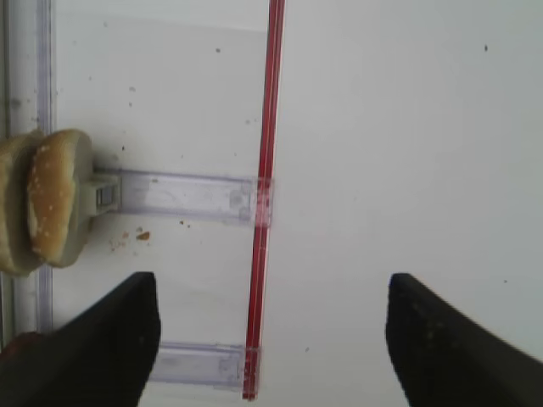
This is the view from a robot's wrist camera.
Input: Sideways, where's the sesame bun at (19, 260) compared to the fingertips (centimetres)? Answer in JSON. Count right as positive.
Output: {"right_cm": -14.6}
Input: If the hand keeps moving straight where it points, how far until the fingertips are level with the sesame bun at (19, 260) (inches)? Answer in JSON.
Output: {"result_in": 4.4}
